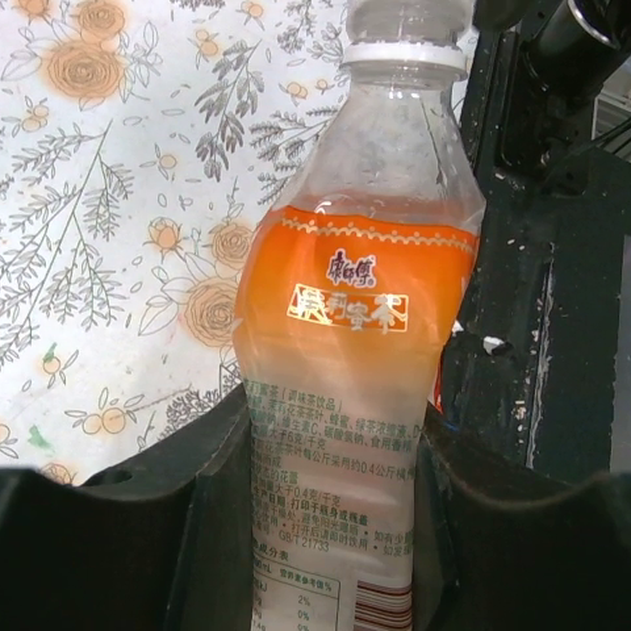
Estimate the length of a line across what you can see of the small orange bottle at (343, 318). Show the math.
True span ≈ 4.3 cm
Edge pixels: (238, 300), (447, 337)
Span in pixels = √((447 − 238)² + (337 − 300)²) = 212 px
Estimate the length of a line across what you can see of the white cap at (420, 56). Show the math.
True span ≈ 2.8 cm
Edge pixels: (346, 49), (466, 61)
Span in pixels = √((466 − 346)² + (61 − 49)²) = 121 px
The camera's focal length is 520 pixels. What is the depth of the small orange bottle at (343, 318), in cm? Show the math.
Distance from the camera = focal length × true span / span in pixels = 520 × 4.3 / 212 = 10.5 cm
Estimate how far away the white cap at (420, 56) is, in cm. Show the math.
Distance from the camera = focal length × true span / span in pixels = 520 × 2.8 / 121 = 12.0 cm
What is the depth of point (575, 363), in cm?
33.0
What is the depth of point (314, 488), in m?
0.10
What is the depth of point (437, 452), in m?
0.09
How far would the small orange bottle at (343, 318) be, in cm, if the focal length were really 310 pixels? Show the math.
Distance from the camera = focal length × true span / span in pixels = 310 × 4.3 / 212 = 6.3 cm
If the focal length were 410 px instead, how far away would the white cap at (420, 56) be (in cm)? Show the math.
Distance from the camera = focal length × true span / span in pixels = 410 × 2.8 / 121 = 9.5 cm
